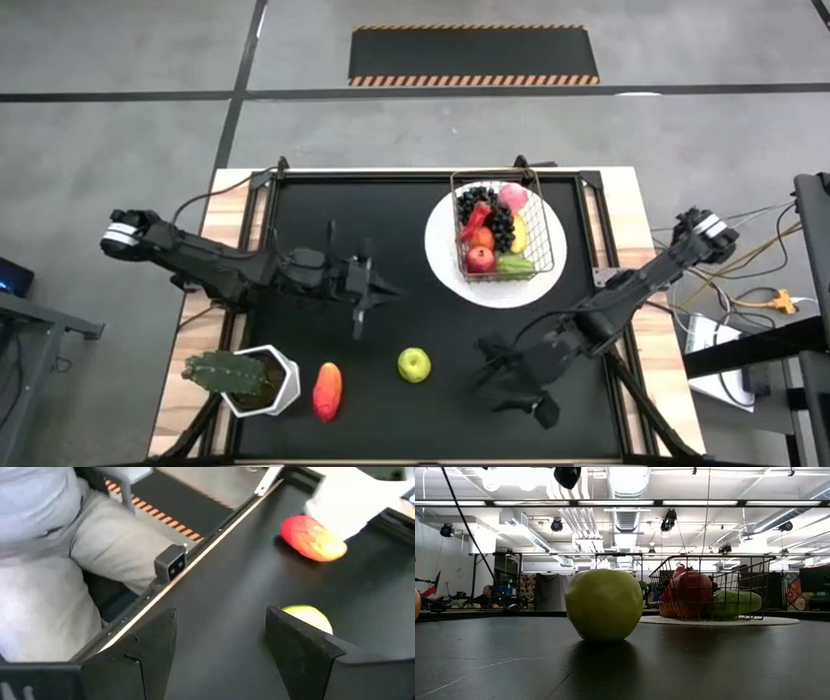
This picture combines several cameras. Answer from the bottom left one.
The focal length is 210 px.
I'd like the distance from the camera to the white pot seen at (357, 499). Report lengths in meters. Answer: 0.36 m.
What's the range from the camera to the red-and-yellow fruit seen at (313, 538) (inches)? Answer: 15 in.
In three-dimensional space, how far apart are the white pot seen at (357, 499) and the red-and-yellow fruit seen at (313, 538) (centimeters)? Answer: 10 cm.
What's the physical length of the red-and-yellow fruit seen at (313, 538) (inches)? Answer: 4 in.
